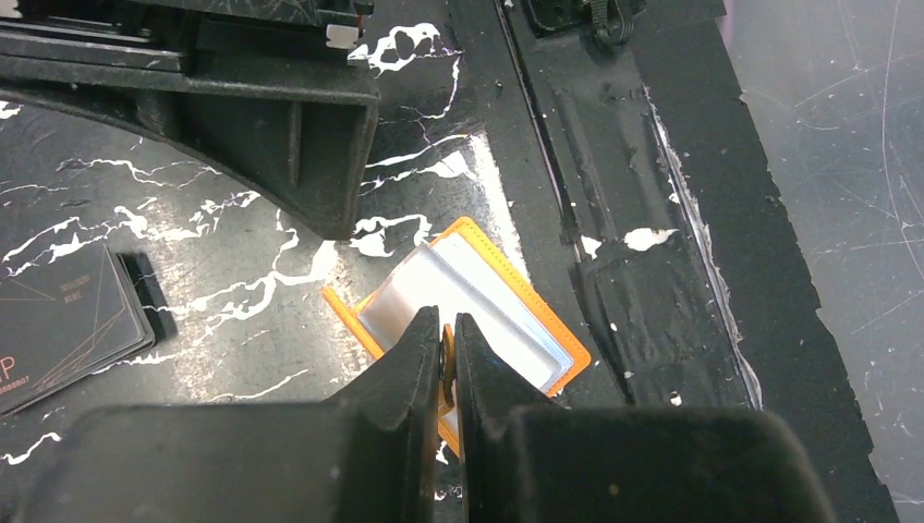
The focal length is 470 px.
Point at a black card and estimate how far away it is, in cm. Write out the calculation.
Pixel: (75, 326)
Endpoints: (31, 268), (78, 378)
Size in pixels = sqrt((78 - 31)^2 + (378 - 268)^2) = 120 px
Physical size: about 6.0 cm
Depth = focal length * physical size / size in pixels = 470 * 6.0 / 120 = 23.5 cm
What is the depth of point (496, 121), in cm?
27.0
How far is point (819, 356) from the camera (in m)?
0.26
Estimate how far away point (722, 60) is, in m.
0.28
